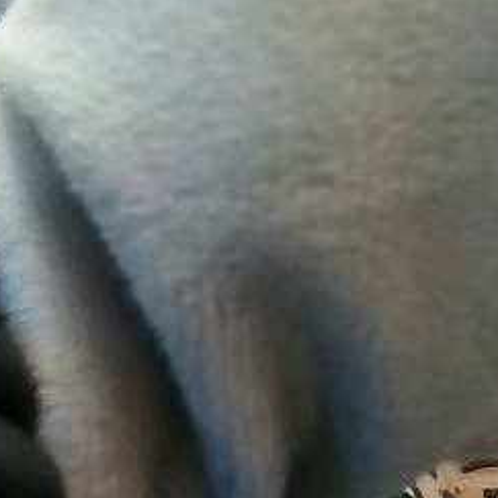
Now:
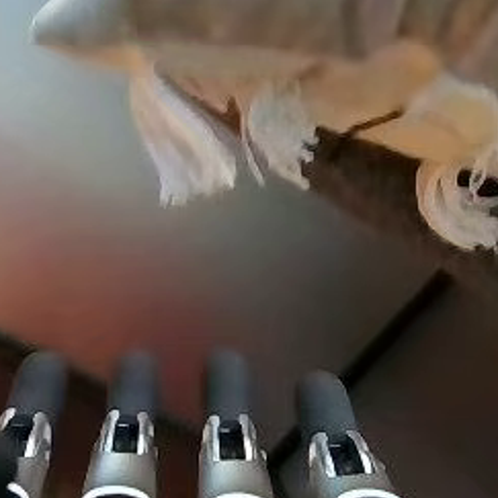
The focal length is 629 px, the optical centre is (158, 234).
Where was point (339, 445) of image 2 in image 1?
on the gripper
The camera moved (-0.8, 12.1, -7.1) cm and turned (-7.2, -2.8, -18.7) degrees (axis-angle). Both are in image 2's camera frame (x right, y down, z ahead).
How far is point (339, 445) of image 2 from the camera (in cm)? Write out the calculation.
Match in image 1: it moves with the camera, so can't triangulate
Estimated depth: about 12.5 cm
